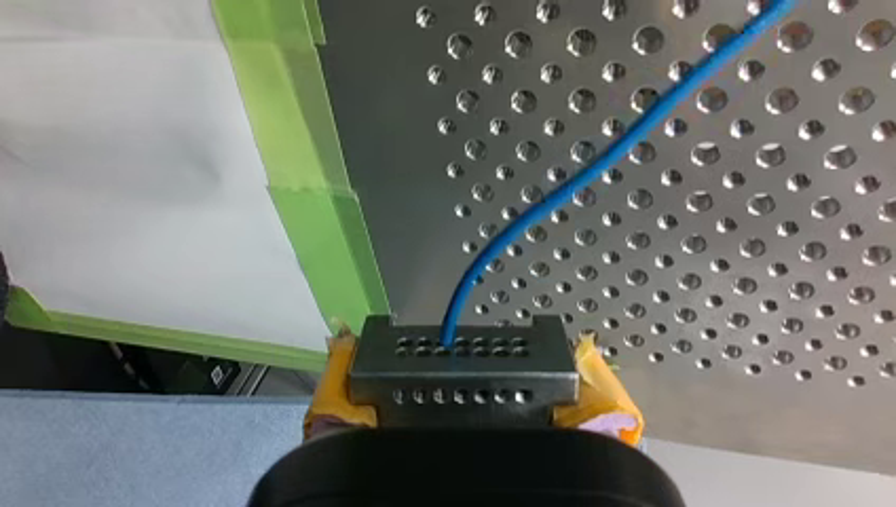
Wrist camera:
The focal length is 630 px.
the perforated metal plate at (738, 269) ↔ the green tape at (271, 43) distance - 19.7 cm
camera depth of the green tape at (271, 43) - 23.7 cm
